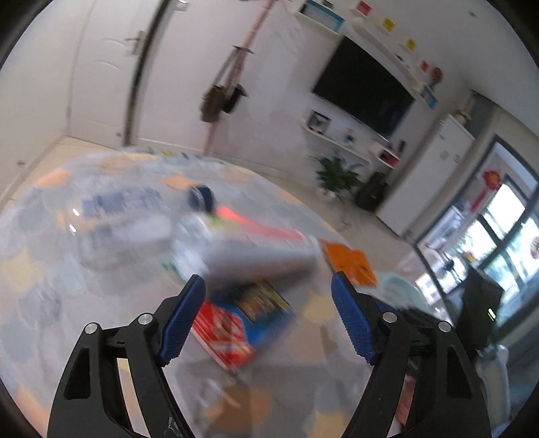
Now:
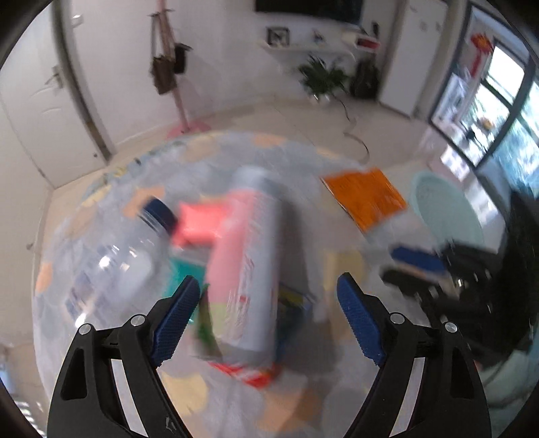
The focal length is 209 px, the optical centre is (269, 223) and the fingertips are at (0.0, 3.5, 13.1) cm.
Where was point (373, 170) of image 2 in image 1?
[358, 251]
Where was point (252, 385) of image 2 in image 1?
[224, 361]
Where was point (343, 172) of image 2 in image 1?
[337, 242]
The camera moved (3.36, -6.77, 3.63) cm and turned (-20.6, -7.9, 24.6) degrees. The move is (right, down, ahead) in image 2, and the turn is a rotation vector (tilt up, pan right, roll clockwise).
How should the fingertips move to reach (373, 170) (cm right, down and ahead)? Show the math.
In image 1: (358, 251)
Lens distortion: too large to triangulate
Estimated depth ≈ 25.5 cm
Right of the camera ≈ 14.4 cm
Down from the camera ≈ -7.3 cm
Offset = (right, down, depth) - fingertips = (14.4, -7.3, 25.5) - (0.0, 3.5, 13.1) = (14.4, -10.8, 12.4) cm
Would closing now pinch that exact spot? no
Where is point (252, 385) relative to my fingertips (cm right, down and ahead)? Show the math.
In image 1: (224, 361)
Lens distortion: too large to triangulate
Estimated depth ≈ 11.5 cm
Right of the camera ≈ -1.2 cm
Down from the camera ≈ 11.6 cm
Offset = (right, down, depth) - fingertips = (-1.2, 11.6, 11.5) - (0.0, 3.5, 13.1) = (-1.2, 8.1, -1.6) cm
Would closing now pinch that exact spot? no
